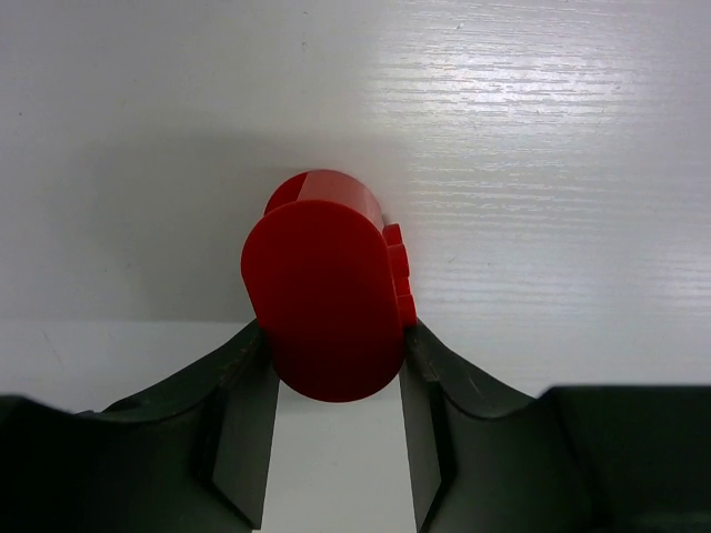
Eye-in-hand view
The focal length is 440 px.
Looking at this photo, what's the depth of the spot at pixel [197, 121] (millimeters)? 124 mm
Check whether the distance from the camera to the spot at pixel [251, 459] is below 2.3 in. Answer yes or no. no
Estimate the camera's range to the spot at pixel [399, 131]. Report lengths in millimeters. 129 mm
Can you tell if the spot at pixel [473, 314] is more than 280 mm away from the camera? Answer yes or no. no
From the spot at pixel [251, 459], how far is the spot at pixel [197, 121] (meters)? 0.09 m
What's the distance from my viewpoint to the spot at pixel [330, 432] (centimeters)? 18 cm
